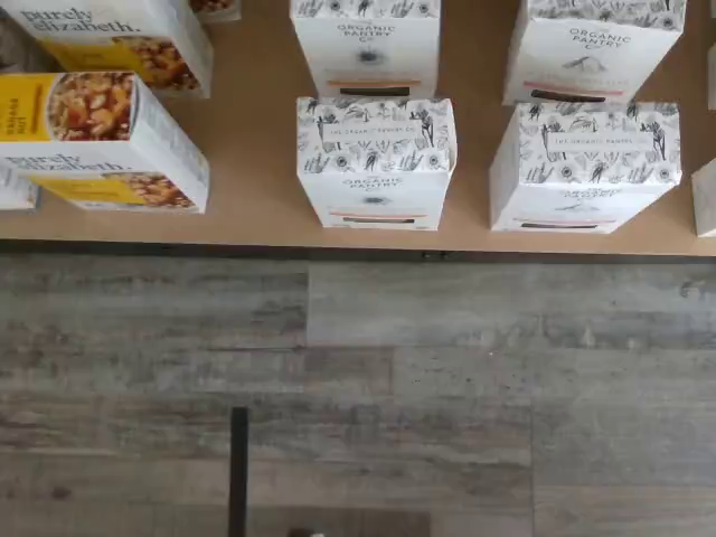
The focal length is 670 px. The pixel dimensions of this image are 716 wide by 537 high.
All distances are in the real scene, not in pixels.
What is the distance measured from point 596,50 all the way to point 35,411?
68.6cm

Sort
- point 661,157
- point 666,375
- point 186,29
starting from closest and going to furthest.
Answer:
point 661,157 → point 186,29 → point 666,375

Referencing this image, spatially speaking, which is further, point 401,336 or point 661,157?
point 401,336

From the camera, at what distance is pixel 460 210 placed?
2.291 feet

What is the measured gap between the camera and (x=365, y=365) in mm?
749

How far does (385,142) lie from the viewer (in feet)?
1.705

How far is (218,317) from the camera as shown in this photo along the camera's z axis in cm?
76.7

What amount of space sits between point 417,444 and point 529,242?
24.7 cm

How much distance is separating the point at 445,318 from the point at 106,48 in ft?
1.425

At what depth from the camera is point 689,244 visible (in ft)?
2.242

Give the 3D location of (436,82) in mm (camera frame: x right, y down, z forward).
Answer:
(75, -214, 728)

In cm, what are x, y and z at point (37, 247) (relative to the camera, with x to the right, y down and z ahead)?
(-37.0, -3.7, 76.3)

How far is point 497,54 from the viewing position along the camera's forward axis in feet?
2.389

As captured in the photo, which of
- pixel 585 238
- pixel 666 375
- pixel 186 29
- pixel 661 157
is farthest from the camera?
pixel 666 375

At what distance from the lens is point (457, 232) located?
0.695 meters

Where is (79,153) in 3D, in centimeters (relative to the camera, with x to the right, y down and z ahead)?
(-22.8, -10.0, 53.8)

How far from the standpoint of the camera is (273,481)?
734mm

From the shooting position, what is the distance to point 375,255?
75.6 centimetres

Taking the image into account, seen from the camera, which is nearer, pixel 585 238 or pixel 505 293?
pixel 585 238

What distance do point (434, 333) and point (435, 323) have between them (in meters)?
0.011

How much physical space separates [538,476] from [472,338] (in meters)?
0.159

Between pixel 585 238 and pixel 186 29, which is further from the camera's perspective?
pixel 585 238

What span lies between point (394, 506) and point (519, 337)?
22.7 centimetres
